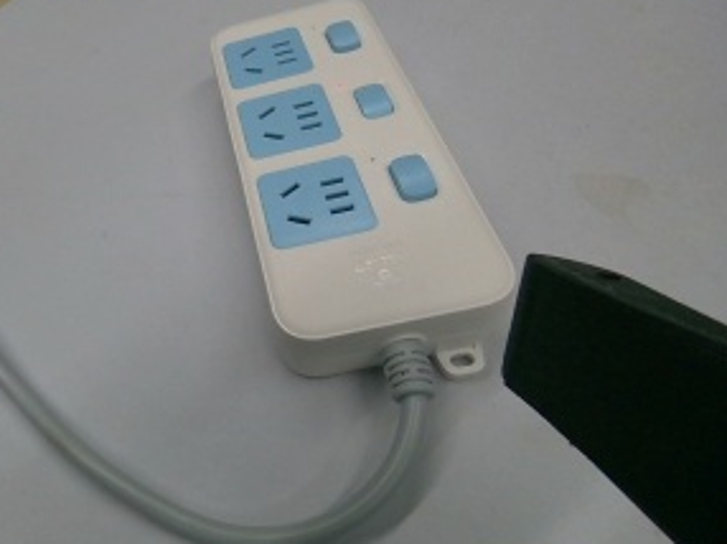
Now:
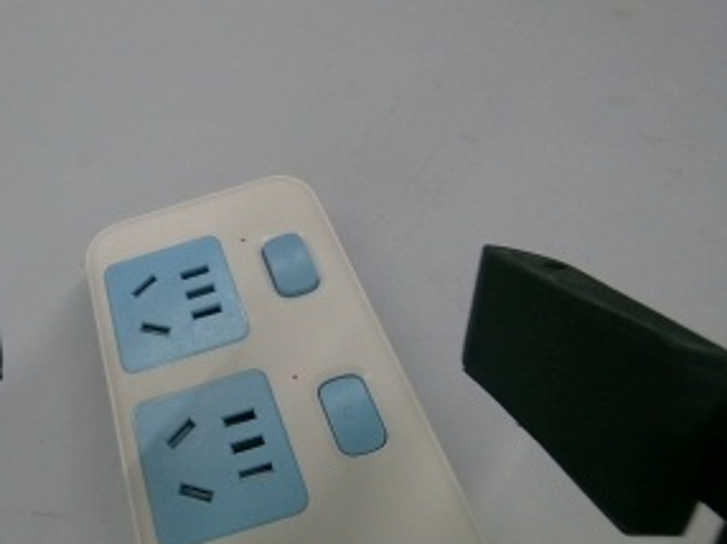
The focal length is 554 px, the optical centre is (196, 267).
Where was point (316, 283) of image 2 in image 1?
[359, 45]
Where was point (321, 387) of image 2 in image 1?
[356, 90]
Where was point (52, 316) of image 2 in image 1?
[179, 101]
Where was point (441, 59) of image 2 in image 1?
out of view
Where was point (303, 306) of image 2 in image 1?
[349, 55]
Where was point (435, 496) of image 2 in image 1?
[420, 131]
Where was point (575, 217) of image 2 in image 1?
[555, 35]
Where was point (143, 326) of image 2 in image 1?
[246, 69]
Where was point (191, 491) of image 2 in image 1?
[271, 137]
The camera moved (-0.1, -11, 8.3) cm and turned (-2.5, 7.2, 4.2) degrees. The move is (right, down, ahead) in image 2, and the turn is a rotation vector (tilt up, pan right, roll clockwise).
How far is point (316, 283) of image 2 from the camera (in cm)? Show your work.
In image 1: (359, 45)
Lens distortion: small
With the camera's turn undone = (359, 45) rotated by (2.5, -7.2, -4.2) degrees = (271, 14)
Disparity in y = 14 - 283 = -269 px
Pixels from centre = 14 - 267 = -253 px
Depth = (focal length * move down - pixels from centre * move ahead) / disparity = (554 * (-11) - (-253) * 8.3) / (-269) = (-6094 - (-2099.9)) / (-269) = -3994.1 / (-269) = 14.8 cm
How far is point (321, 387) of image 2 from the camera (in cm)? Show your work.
In image 1: (356, 90)
Lens distortion: small
With the camera's turn undone = (356, 90) rotated by (2.5, -7.2, -4.2) degrees = (271, 59)
Disparity in y = 59 - 387 = -328 px
Pixels from centre = 59 - 267 = -208 px
Depth = (focal length * move down - pixels from centre * move ahead) / disparity = (554 * (-11) - (-208) * 8.3) / (-328) = (-6094 - (-1726.4)) / (-328) = -4367.6 / (-328) = 13.3 cm
